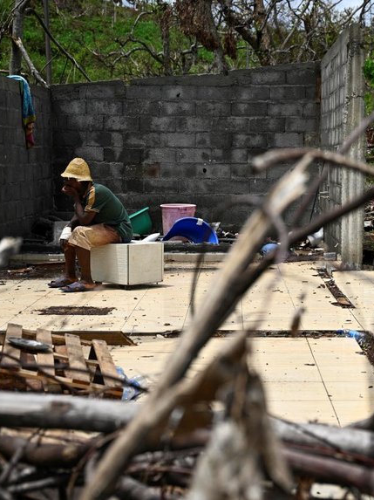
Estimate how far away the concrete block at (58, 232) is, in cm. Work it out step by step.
Edges: (62, 220), (52, 243)
Real span ≈ 35.6 cm
Span in pixels = √((62 − 52)² + (243 − 220)²) = 25 px
Focal length ≈ 800 px
Depth = focal length × real span / span in pixels = 800 × 35.6 / 25 = 1139.2 cm
